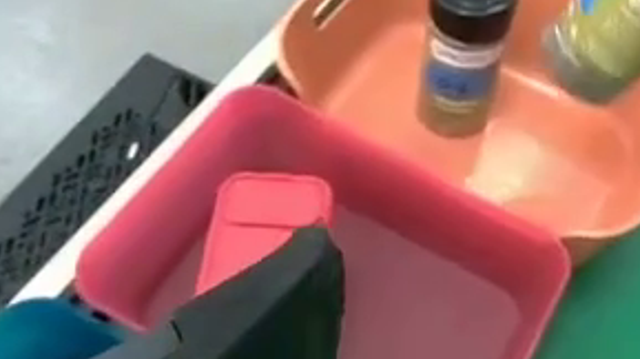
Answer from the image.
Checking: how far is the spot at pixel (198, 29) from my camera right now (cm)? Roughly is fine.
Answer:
160cm
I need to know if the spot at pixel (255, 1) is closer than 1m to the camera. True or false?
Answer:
false
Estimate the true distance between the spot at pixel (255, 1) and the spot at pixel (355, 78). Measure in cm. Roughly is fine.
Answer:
125cm
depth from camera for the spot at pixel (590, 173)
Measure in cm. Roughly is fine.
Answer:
40cm
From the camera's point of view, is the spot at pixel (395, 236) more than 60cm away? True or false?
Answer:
false
